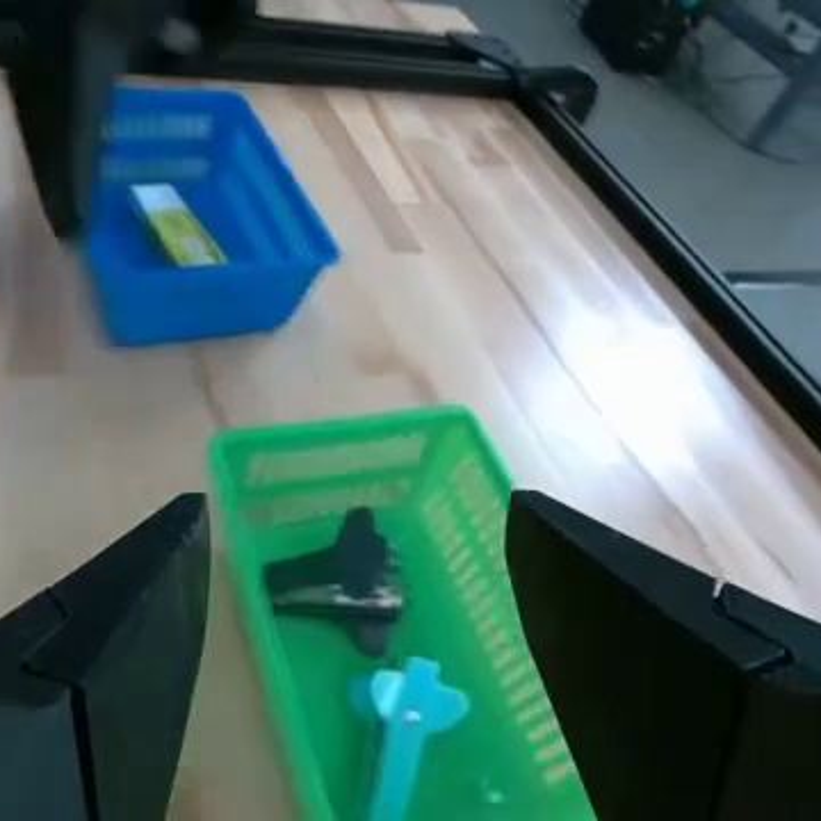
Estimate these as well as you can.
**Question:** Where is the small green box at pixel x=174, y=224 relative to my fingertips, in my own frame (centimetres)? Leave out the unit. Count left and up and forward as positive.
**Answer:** [8.3, 0.7, 31.8]

